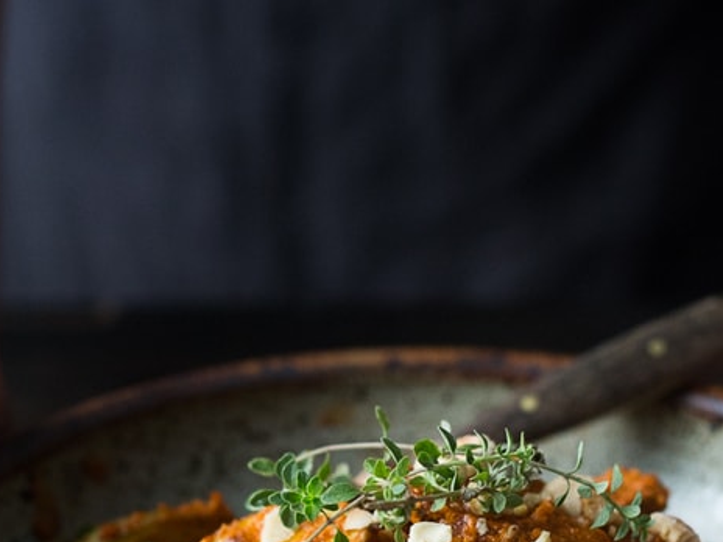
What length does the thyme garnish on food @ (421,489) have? approx. 3.0 inches
